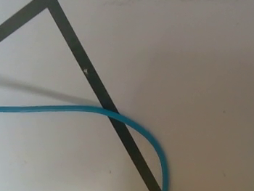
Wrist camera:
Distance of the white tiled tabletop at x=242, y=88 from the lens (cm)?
The depth is 7.3 centimeters.
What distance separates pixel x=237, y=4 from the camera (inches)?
2.7 inches, roughly.
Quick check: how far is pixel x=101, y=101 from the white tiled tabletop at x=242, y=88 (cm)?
The distance is about 4.1 centimeters.
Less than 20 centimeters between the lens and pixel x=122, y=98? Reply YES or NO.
YES
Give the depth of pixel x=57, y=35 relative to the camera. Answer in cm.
I'd say 8.7 centimeters.
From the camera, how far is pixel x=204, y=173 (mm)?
82 millimeters or so.
